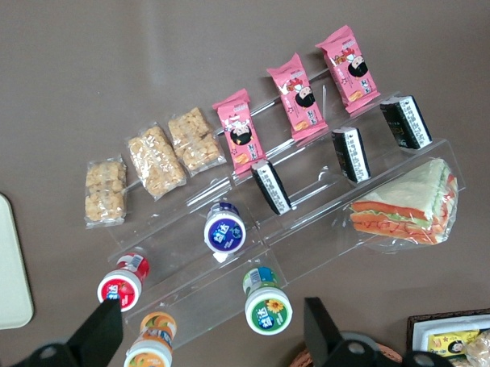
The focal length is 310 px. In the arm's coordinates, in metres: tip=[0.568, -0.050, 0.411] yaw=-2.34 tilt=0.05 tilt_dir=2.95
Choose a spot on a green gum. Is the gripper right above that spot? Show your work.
Green gum: pixel (267, 305)
Going straight down, the gripper lands at: (224, 184)
Gap right in the image ≈ 0.049 m
Gap up in the image ≈ -0.113 m
Image right, in the arm's axes = (cos(yaw), sin(yaw)) = (cos(-2.34), sin(-2.34)) = (-0.696, -0.718)
Image up, in the arm's axes = (-sin(yaw), cos(yaw)) = (0.718, -0.696)
Move = gap right × image right + gap up × image up = 0.049 × (-0.696, -0.718) + (-0.113) × (0.718, -0.696) = (-0.115, 0.043) m
New position = tip + move = (0.568, -0.050) + (-0.115, 0.043) = (0.453, -0.007) m
Distance to move = √((-0.115)² + 0.043²) = 0.123 m
Lined up (within 0.02 m)? 0.123 ≥ 0.02, so no
